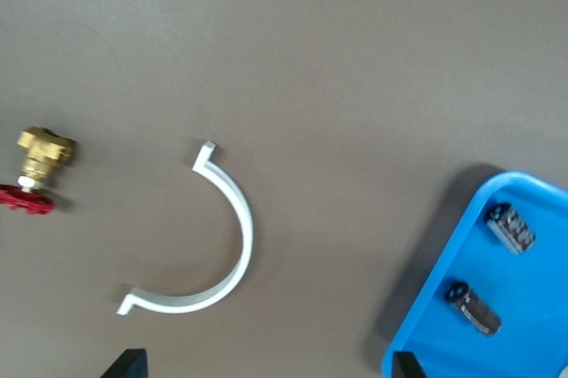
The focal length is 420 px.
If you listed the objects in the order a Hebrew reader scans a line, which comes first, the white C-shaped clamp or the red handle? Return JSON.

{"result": "the white C-shaped clamp"}

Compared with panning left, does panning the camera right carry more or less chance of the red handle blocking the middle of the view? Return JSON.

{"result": "less"}

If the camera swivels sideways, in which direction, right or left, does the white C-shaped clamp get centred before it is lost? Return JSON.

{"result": "left"}

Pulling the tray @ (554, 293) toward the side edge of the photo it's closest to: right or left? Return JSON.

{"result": "right"}

